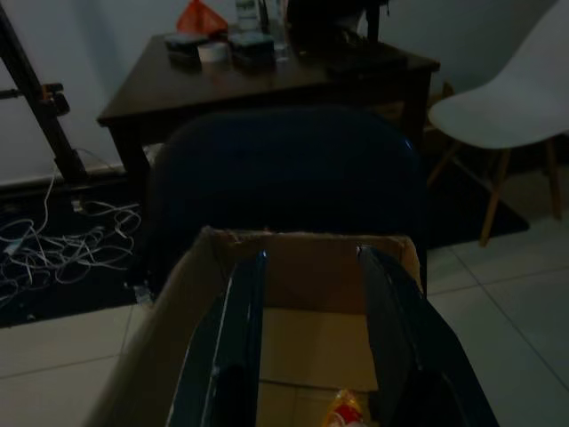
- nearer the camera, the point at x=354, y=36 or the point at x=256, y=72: point at x=256, y=72
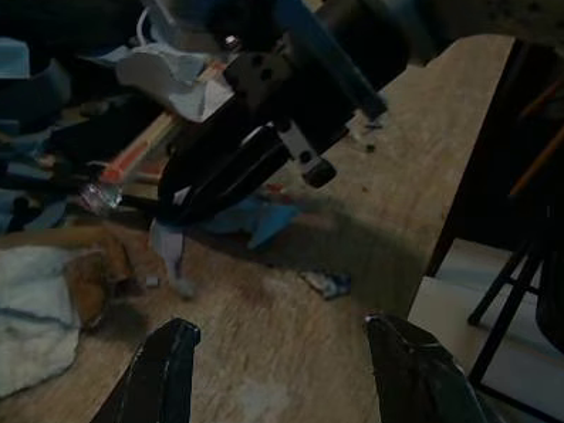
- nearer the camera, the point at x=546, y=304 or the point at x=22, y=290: point at x=22, y=290
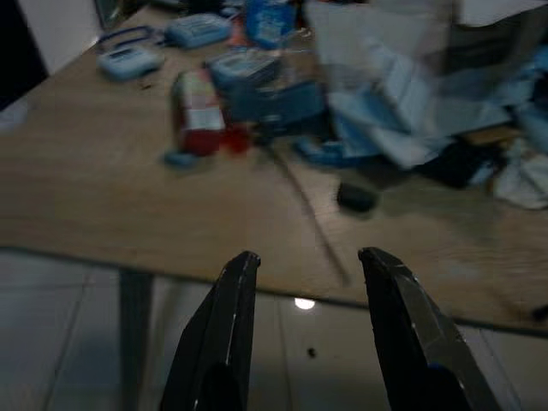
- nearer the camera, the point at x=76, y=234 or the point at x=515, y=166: point at x=76, y=234
